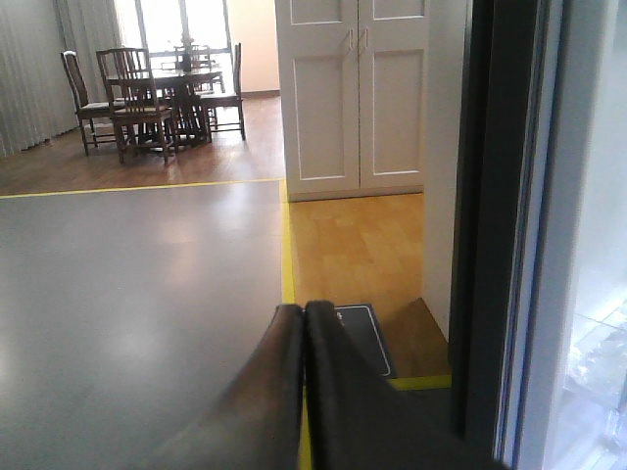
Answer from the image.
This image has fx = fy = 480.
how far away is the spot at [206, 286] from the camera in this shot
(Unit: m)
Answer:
It's roughly 1.980 m from the lens.
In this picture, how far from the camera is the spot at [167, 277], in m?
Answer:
The spot at [167, 277] sits about 2.079 m away.
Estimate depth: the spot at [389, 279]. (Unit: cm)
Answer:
Maybe 194.2 cm.
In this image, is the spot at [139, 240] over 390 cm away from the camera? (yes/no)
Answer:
No.
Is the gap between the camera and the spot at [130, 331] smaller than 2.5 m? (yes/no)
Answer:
Yes.
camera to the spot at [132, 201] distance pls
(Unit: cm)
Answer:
That's 308.6 cm.
